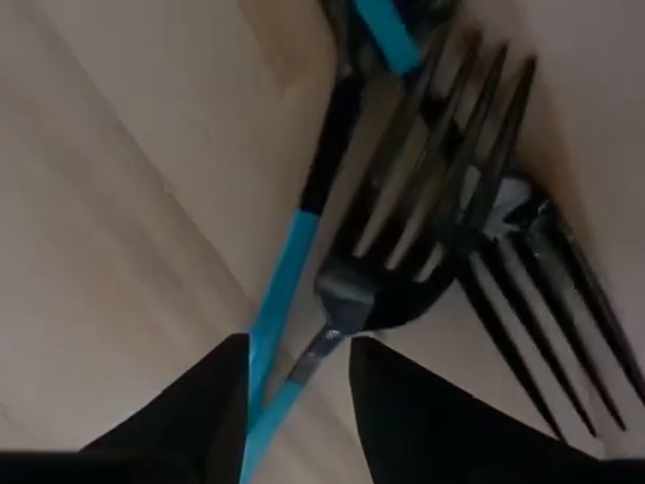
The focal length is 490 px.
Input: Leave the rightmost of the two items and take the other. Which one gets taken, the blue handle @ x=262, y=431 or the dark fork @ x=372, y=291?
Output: the blue handle
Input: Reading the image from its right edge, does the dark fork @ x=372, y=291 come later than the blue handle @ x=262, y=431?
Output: no
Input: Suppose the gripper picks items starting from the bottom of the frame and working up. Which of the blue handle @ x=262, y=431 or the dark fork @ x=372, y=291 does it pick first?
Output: the blue handle
